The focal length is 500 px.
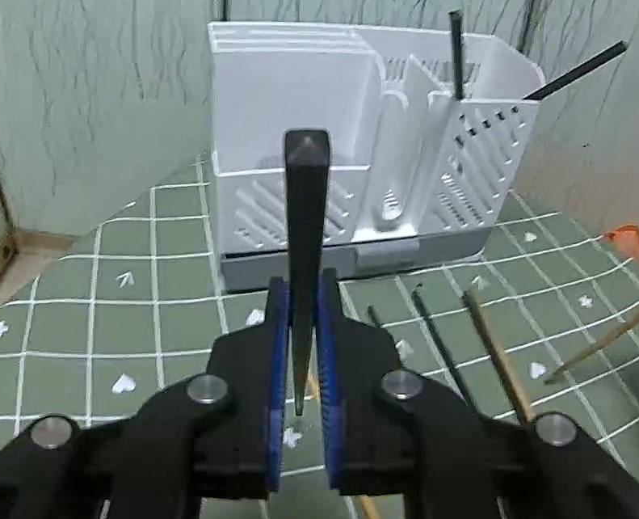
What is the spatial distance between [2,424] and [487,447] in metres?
0.305

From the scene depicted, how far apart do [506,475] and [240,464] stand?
0.042m

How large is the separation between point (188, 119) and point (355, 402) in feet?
2.412

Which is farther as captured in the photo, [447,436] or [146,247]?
[146,247]

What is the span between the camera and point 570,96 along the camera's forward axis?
2.315ft

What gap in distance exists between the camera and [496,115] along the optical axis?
0.329 m

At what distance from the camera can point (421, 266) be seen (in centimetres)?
42.2

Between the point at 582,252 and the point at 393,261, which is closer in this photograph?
the point at 393,261

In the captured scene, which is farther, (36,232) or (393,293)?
(36,232)

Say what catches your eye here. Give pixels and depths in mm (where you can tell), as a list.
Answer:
- white slotted plastic utensil holder (290, 90): 302 mm
- black square-section chopstick (304, 203)
- pale green cabinet fronts (96, 25): 627 mm

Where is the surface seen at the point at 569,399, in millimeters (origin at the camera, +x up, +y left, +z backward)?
(-113, -187, -334)

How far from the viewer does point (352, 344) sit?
9.6cm

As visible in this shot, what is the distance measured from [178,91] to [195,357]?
51.4 centimetres

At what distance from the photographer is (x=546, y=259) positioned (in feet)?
1.502

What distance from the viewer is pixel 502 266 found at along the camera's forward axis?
443 mm

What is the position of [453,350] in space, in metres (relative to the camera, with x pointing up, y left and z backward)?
(-0.071, -0.101, -0.363)

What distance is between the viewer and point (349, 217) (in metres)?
0.363

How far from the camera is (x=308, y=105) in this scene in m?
0.310
